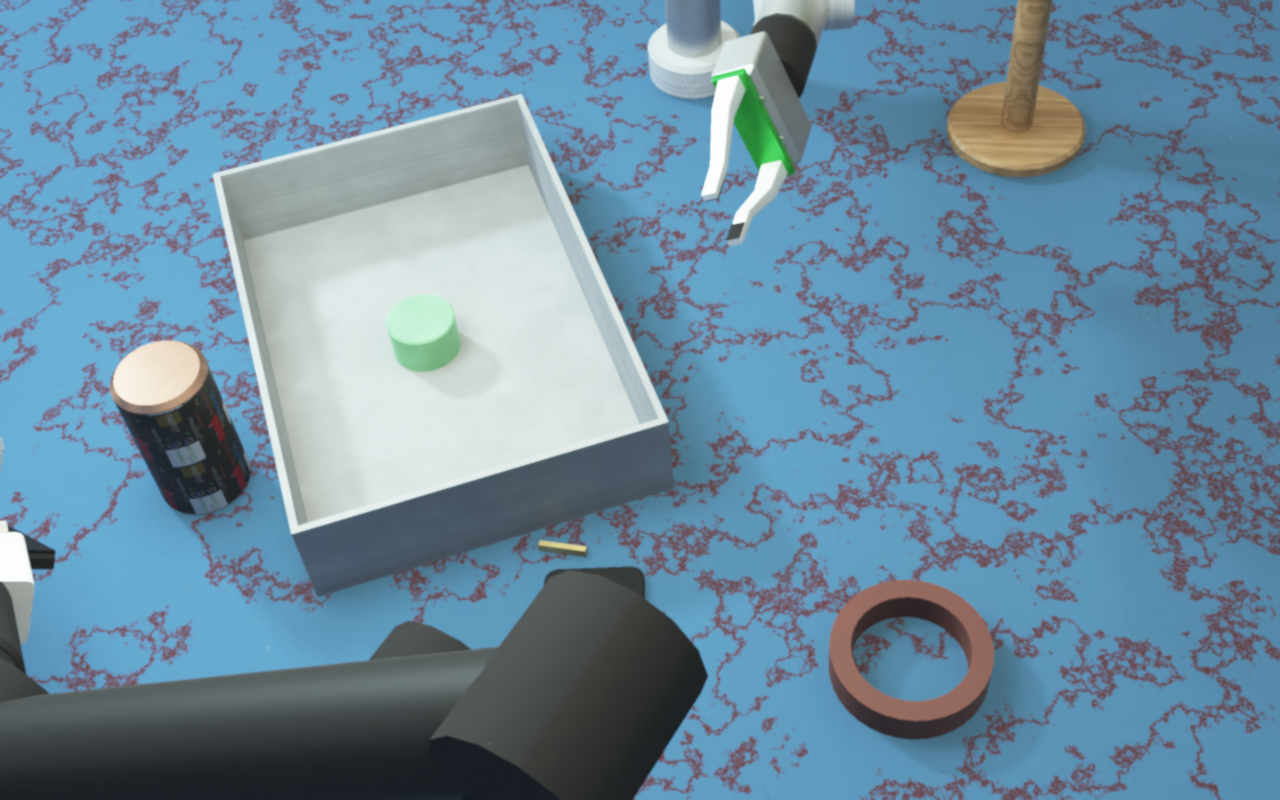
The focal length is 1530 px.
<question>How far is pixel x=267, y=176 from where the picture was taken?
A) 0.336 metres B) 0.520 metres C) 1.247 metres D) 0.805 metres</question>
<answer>C</answer>
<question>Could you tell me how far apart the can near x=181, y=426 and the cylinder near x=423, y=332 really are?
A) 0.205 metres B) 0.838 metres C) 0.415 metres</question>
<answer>A</answer>
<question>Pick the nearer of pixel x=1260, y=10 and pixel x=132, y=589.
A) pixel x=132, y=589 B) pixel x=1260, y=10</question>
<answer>A</answer>
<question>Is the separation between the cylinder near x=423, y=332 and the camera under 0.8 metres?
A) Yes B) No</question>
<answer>B</answer>
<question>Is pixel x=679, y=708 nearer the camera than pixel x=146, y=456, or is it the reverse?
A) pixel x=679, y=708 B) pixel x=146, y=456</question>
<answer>A</answer>
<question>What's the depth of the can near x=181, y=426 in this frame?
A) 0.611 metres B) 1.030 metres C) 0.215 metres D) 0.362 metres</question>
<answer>B</answer>
